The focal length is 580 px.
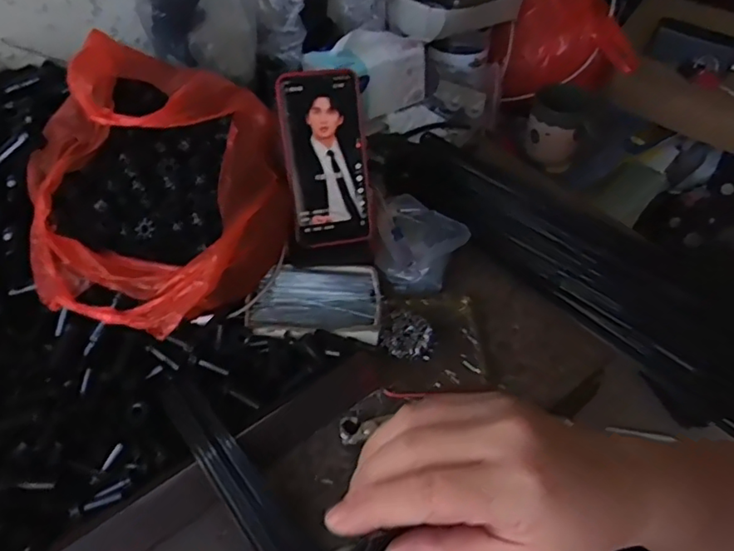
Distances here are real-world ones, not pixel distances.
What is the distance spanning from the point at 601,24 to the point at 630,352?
55.3 centimetres

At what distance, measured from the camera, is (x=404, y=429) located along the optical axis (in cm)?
24.5

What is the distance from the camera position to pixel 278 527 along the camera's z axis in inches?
17.35

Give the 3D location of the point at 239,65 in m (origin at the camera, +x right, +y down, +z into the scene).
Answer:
(-0.161, -0.265, 0.737)

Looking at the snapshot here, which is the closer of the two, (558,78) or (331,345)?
(331,345)

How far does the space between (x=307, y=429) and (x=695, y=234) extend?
1115 mm

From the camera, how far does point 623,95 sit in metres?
0.944

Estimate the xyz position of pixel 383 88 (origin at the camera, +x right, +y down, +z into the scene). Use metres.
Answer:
(0.023, -0.257, 0.804)

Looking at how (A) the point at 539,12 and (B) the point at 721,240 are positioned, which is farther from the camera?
(B) the point at 721,240

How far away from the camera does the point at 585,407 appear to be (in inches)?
24.63

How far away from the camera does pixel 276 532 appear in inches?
17.28

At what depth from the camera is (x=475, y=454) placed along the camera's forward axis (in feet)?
0.747

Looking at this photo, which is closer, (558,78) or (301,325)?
(301,325)

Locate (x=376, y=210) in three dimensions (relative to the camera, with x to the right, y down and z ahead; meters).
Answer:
(0.010, -0.072, 0.644)

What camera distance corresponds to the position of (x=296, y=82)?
543 mm

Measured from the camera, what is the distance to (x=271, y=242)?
0.567 m

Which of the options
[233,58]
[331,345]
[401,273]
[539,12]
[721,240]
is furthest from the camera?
[721,240]

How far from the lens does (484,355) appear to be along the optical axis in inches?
22.65

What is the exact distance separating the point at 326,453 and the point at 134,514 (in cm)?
15.5

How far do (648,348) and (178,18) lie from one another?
613 mm

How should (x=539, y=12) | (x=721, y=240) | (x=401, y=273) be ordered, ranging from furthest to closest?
(x=721, y=240) → (x=539, y=12) → (x=401, y=273)

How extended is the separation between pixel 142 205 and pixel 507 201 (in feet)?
1.248

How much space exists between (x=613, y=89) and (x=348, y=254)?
0.603 meters
